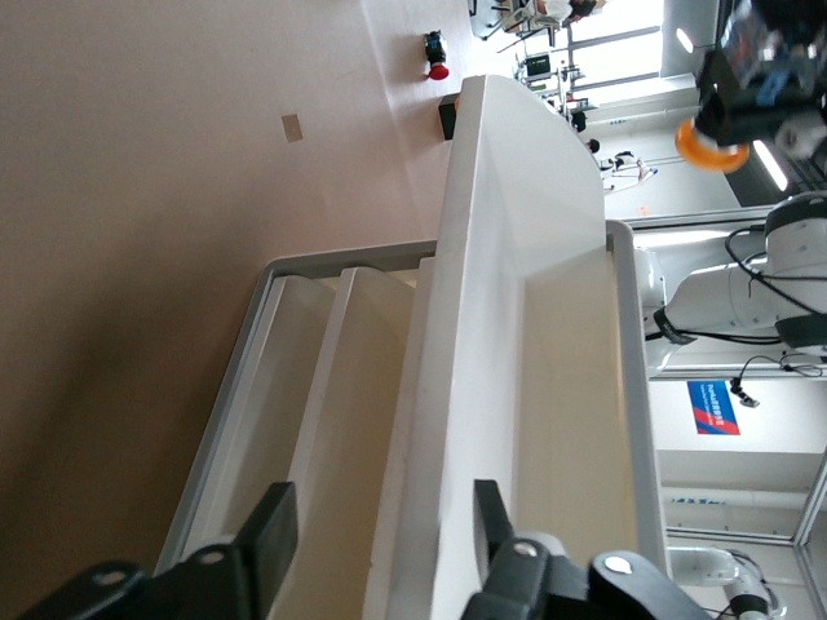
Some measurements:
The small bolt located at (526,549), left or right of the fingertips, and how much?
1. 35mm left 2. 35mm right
2
